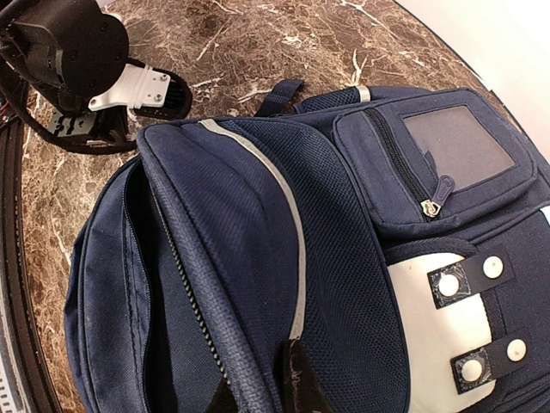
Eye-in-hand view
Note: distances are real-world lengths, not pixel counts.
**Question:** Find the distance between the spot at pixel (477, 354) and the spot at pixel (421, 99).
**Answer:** approx. 21.4 cm

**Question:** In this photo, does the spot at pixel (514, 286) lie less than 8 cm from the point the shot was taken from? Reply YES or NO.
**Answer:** NO

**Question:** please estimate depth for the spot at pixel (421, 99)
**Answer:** approx. 23.3 cm

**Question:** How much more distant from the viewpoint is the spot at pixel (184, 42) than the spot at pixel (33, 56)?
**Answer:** approx. 26.9 cm

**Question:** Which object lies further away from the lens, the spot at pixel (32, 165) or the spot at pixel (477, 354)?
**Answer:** the spot at pixel (32, 165)

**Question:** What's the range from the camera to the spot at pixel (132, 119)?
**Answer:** approx. 35.1 cm

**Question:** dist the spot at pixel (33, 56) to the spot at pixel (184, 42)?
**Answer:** approx. 31.3 cm

